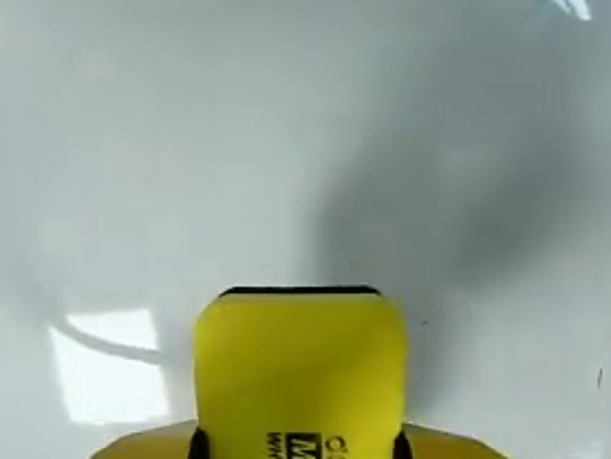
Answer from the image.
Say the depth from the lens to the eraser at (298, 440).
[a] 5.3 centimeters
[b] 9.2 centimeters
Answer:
[b]
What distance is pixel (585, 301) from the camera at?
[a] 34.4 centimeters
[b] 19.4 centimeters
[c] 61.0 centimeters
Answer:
[b]
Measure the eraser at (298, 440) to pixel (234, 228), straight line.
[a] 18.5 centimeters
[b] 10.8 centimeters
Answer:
[b]
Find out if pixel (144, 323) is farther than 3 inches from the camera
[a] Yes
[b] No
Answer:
[a]
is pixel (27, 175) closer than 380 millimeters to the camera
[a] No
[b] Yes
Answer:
[b]
